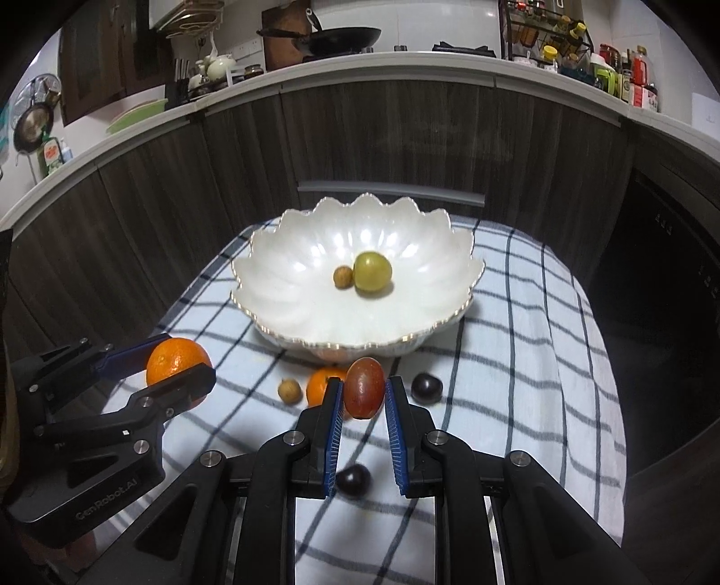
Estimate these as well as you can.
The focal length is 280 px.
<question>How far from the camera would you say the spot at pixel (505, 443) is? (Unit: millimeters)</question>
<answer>It's 196mm away.</answer>
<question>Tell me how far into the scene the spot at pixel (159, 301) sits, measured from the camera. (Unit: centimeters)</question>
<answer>Around 78.2cm.</answer>
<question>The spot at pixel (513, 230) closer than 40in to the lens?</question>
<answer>yes</answer>
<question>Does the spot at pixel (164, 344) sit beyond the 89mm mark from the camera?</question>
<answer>yes</answer>
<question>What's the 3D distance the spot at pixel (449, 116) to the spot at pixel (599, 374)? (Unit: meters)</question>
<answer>approx 0.636m</answer>
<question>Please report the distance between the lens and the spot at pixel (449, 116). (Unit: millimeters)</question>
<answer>Roughly 536mm from the viewpoint.</answer>
